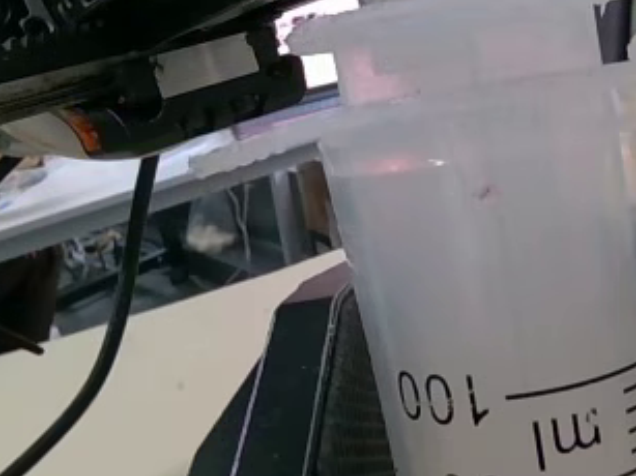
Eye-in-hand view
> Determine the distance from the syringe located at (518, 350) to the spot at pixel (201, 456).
about 1.2 in
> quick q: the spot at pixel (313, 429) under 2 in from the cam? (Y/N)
N
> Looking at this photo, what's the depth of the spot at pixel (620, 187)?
about 2.8 in
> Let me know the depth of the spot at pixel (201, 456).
about 2.8 in
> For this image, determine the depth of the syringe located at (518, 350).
about 2.9 in
